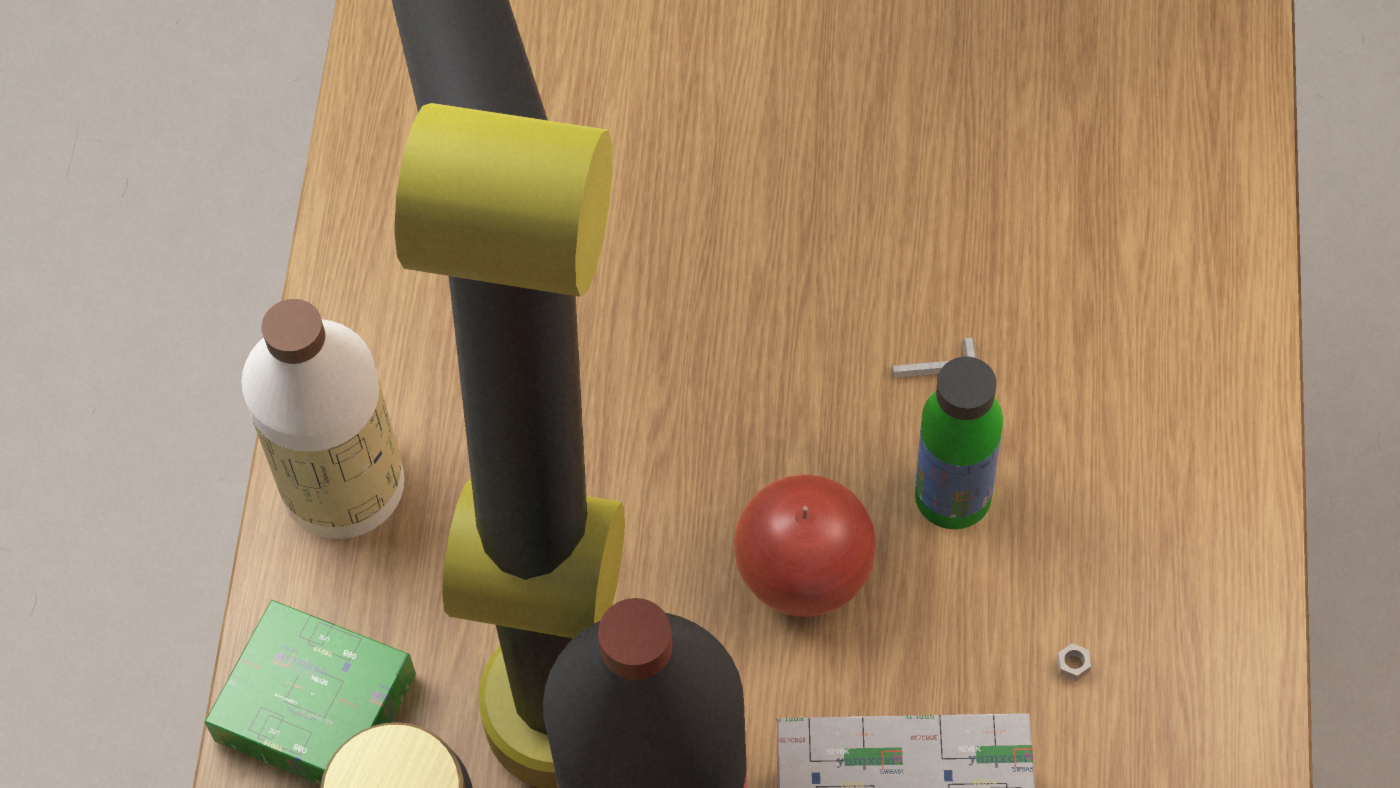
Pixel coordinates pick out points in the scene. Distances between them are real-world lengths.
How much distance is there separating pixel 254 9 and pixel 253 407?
45.21 inches

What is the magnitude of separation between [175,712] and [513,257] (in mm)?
1192

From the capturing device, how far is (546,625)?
1240 millimetres

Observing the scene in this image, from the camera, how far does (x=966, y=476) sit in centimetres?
142.0

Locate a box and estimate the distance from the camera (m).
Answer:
[306, 691], 1.411 m

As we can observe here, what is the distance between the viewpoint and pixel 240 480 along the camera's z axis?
2232 millimetres

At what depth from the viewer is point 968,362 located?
1.379 metres

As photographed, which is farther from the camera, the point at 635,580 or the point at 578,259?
the point at 635,580

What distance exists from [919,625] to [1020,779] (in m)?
0.145

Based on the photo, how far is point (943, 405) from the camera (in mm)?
1376

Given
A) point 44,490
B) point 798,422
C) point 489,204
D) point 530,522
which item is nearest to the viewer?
point 489,204

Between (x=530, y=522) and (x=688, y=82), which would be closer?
(x=530, y=522)

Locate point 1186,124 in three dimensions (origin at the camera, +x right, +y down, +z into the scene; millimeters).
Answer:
(287, -159, 1597)

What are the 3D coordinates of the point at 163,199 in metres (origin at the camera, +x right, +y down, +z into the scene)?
(-0.468, -0.170, 2.365)

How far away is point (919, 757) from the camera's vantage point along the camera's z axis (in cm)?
133.4

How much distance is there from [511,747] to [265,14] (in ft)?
4.030

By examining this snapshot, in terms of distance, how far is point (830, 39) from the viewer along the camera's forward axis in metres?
1.634

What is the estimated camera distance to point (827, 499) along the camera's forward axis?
1413 mm
